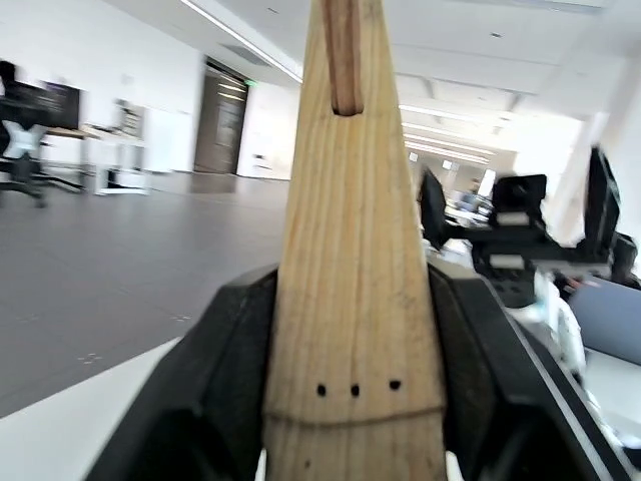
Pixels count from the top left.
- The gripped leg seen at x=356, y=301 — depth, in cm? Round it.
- In this image, the depth of the gripped leg seen at x=356, y=301 is roughly 7 centimeters.
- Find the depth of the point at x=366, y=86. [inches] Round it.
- The point at x=366, y=86 sits 4 inches from the camera.
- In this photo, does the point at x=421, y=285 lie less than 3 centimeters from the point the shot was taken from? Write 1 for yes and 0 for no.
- 0
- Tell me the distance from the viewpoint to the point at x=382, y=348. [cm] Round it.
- The range from the camera to the point at x=382, y=348 is 7 centimeters.
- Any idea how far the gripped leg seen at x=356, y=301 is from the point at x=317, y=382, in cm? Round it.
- The actual distance between the gripped leg seen at x=356, y=301 and the point at x=317, y=382 is close to 2 centimeters.
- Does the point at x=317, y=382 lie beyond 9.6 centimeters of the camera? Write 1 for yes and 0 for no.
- 0
